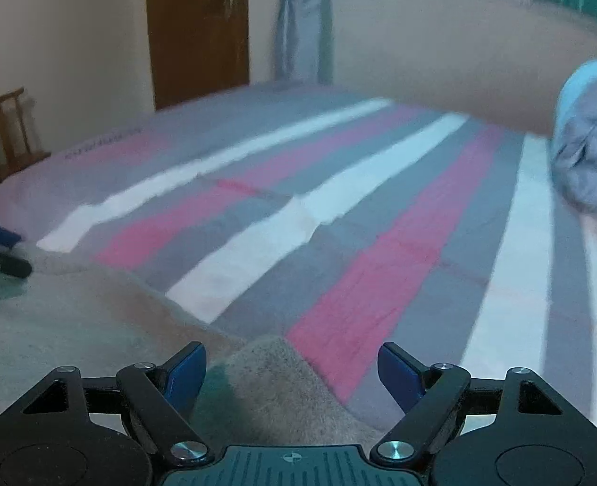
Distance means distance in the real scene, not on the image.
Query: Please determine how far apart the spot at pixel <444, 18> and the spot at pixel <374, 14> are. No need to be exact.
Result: Close to 28 centimetres.
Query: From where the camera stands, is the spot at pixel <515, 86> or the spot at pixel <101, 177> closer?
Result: The spot at pixel <101, 177>, by the look of it.
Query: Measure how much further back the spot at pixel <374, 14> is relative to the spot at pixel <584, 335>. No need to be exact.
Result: 98 centimetres farther.
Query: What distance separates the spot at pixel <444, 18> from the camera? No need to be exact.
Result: Looks like 103 centimetres.
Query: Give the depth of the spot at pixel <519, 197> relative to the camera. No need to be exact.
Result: Estimated at 35 centimetres.
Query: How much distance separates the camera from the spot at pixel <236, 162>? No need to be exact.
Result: The spot at pixel <236, 162> sits about 41 centimetres away.
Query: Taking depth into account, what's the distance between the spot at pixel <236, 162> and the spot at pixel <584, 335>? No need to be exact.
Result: roughly 39 centimetres
